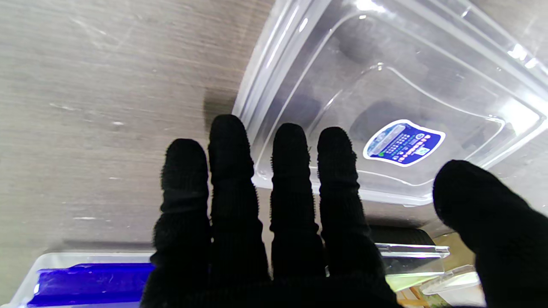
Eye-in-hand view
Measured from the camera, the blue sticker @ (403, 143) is 6.6 in away.
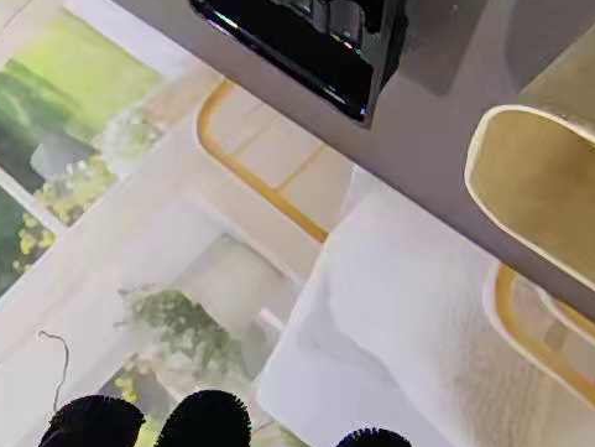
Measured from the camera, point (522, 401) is 19.8 in away.
